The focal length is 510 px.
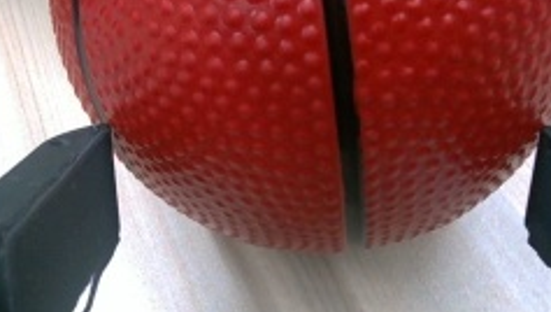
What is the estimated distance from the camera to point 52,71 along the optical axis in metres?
0.200

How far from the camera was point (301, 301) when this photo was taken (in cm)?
15.2

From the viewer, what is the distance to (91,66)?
0.085m

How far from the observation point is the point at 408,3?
6.6cm

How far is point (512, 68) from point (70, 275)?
7.4 centimetres

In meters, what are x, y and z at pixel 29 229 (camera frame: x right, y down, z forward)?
(-0.032, 0.009, 0.066)

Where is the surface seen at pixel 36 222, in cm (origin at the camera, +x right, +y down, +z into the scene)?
(-3.1, 0.9, 6.7)

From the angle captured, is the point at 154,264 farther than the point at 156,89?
Yes

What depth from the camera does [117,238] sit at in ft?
0.319

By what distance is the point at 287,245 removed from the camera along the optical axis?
0.373 feet

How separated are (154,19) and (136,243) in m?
0.103

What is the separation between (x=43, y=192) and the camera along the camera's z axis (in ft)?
0.231

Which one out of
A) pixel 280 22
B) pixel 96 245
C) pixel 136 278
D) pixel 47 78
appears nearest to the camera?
pixel 280 22

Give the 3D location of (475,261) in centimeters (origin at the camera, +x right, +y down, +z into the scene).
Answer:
(6.0, 3.2, 15.5)

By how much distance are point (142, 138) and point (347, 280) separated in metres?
0.090

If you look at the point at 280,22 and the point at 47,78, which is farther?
the point at 47,78

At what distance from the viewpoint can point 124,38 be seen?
0.282ft

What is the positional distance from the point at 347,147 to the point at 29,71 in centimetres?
16.9

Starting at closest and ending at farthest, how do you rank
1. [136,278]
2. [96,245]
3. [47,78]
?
[96,245], [136,278], [47,78]

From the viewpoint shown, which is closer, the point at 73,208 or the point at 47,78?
the point at 73,208

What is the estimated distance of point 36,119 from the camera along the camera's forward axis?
0.188m

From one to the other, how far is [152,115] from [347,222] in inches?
1.60

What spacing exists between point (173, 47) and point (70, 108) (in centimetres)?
12.4
